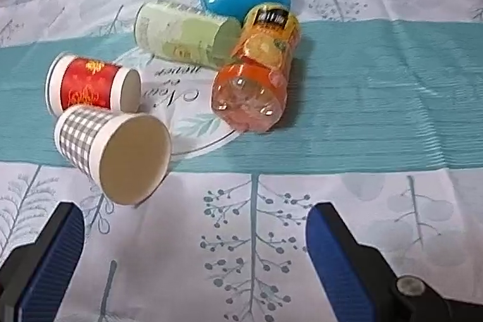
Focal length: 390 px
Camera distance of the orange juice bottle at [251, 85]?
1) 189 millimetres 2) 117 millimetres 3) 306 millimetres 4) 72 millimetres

3) 306 millimetres

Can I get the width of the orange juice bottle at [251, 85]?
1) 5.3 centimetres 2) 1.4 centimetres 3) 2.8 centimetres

1) 5.3 centimetres

